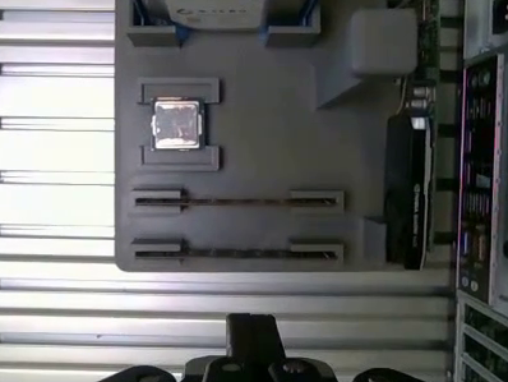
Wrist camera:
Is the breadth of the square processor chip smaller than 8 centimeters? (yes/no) Yes.
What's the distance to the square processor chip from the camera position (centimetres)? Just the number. 34.7
